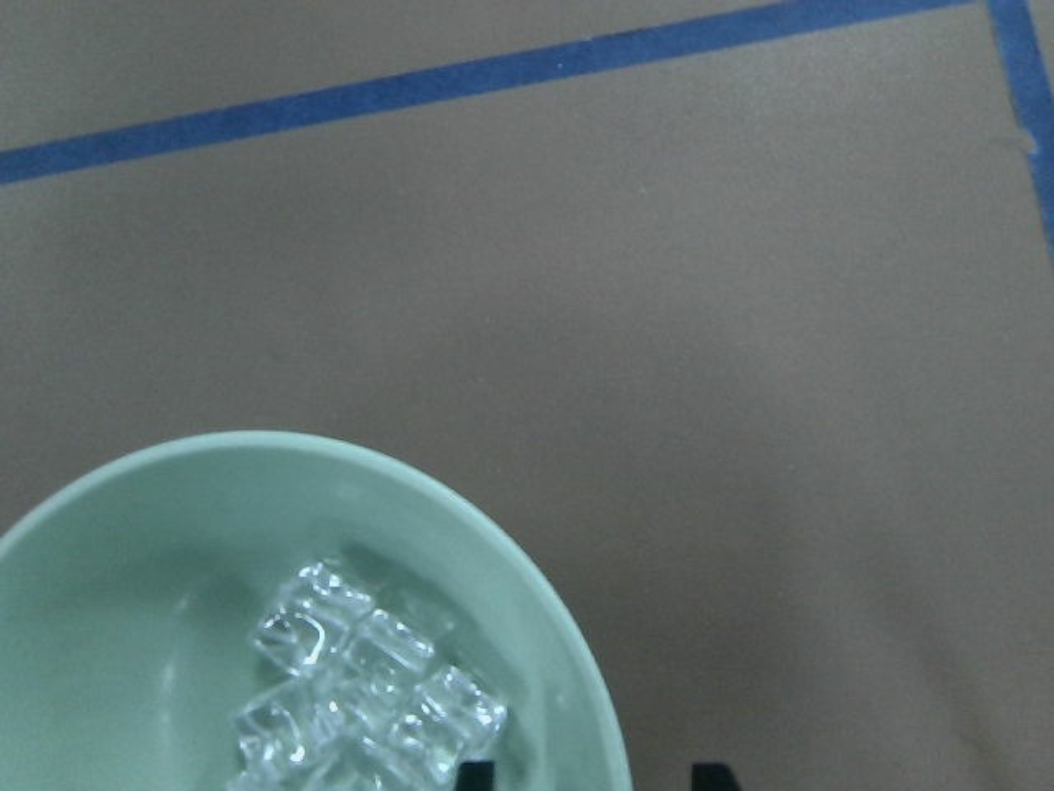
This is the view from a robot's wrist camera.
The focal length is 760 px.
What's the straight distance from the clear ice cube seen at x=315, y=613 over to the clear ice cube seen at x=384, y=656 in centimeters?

1.9

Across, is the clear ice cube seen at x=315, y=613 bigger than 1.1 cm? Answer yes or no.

yes

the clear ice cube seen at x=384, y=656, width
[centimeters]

1.8

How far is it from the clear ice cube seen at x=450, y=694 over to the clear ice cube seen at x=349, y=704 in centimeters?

2.4

